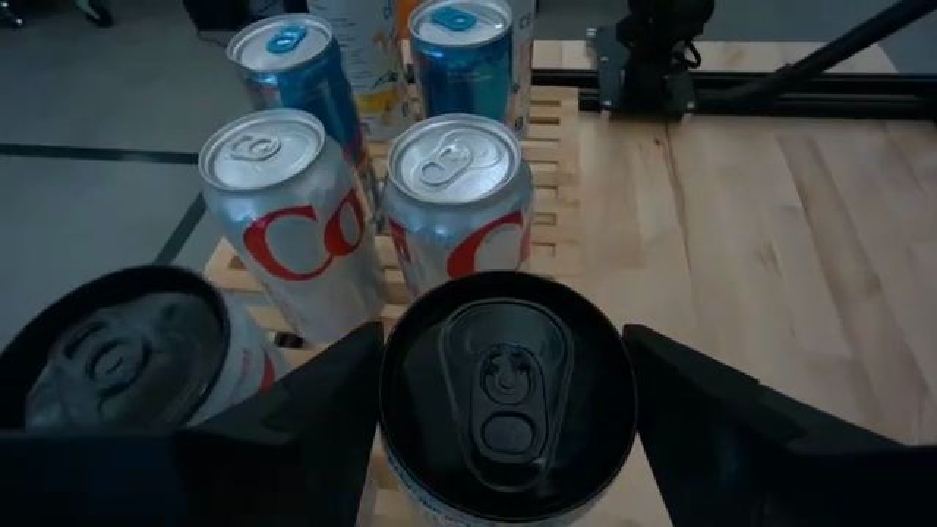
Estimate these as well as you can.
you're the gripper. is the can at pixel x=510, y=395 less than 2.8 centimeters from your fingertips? Yes.
